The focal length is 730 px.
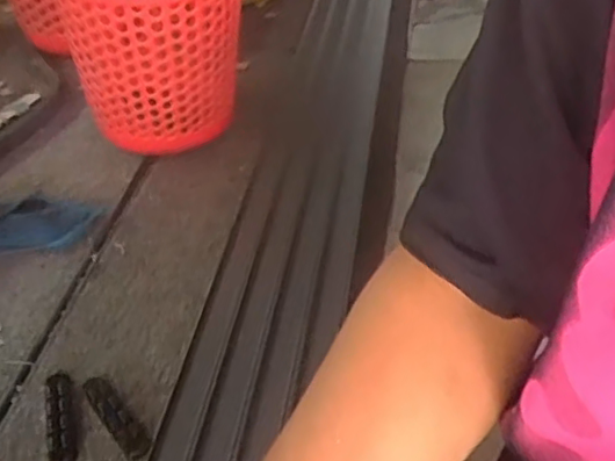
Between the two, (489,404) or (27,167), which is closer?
(489,404)

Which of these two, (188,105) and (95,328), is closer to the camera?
(95,328)

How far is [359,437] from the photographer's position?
1.099 feet

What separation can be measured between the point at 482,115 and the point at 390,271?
0.329 feet

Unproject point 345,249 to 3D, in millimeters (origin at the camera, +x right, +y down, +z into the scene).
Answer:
(34, 17, 650)

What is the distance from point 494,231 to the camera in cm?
34.1

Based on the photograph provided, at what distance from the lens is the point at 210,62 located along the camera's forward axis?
28.03 inches

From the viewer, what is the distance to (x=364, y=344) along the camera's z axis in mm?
361

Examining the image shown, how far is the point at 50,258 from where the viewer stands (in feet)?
2.11

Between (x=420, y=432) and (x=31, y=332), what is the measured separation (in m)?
0.36

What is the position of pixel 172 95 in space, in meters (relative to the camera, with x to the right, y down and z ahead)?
(-0.132, -0.132, 0.706)

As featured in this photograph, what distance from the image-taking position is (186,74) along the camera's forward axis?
696 millimetres

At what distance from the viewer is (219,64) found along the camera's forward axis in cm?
72.7

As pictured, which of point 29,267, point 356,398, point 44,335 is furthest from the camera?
point 29,267

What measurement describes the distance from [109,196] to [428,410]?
1.585 feet

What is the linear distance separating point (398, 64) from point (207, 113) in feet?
1.10

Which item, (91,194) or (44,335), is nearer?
(44,335)

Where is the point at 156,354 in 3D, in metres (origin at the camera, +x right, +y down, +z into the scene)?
(-0.118, 0.096, 0.562)

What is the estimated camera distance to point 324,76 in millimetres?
1002

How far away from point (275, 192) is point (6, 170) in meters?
0.30

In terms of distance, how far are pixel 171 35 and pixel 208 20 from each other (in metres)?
0.04

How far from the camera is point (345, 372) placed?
0.36 m

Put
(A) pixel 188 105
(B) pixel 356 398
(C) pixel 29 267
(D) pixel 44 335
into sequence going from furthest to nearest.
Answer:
(A) pixel 188 105
(C) pixel 29 267
(D) pixel 44 335
(B) pixel 356 398
